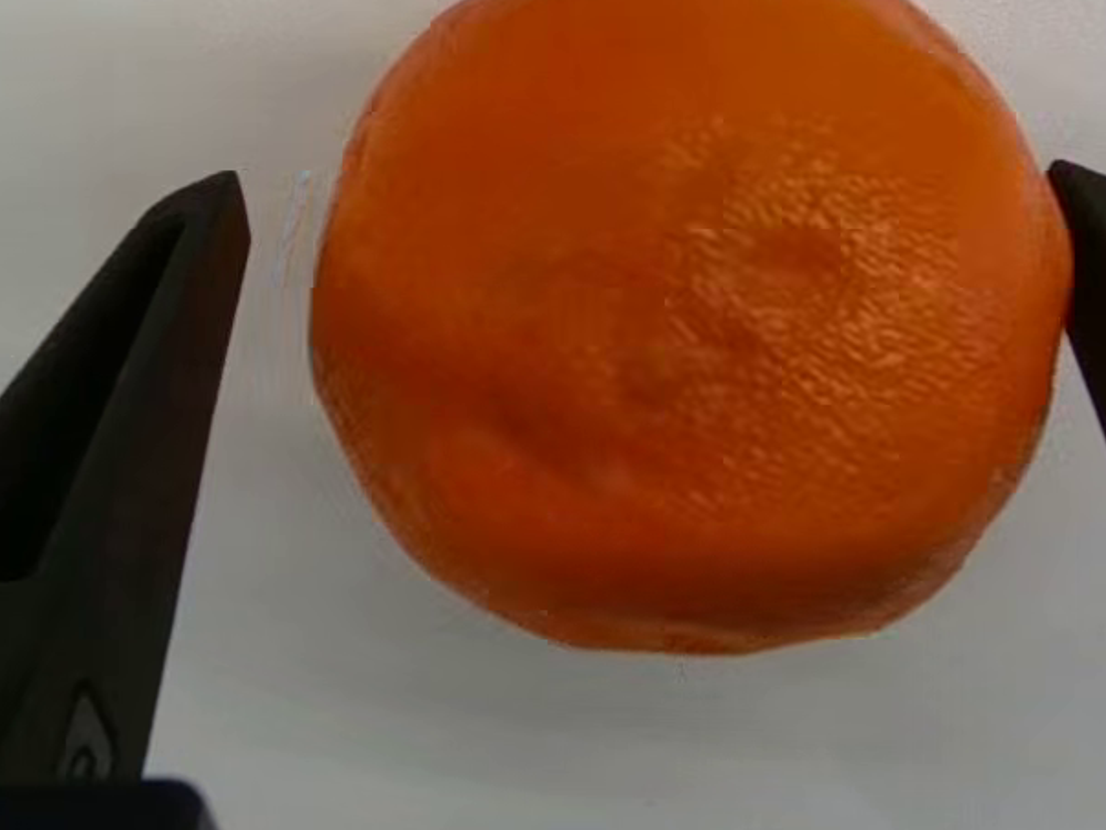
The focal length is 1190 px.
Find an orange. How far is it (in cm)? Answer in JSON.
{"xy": [689, 286], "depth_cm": 9.0}
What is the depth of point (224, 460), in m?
0.17
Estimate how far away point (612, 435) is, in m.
0.09
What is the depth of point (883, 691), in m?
0.17
